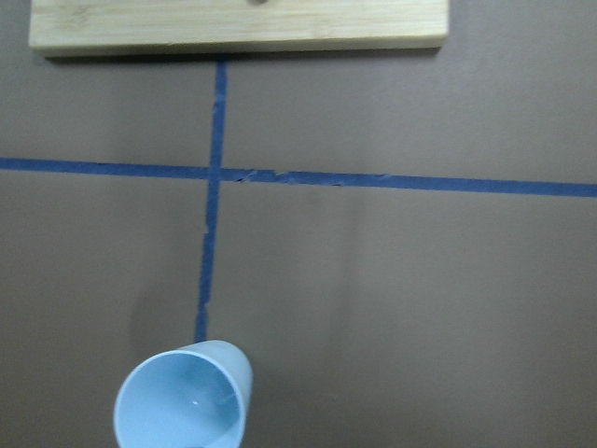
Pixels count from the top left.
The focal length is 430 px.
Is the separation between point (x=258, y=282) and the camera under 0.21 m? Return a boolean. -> false
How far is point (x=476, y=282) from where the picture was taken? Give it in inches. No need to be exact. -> roughly 13 in
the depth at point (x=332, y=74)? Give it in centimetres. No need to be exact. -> roughly 34 cm
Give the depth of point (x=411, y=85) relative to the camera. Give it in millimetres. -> roughly 333 mm
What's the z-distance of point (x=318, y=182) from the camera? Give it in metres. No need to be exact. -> roughly 0.33 m
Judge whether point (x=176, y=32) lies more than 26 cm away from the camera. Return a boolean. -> true
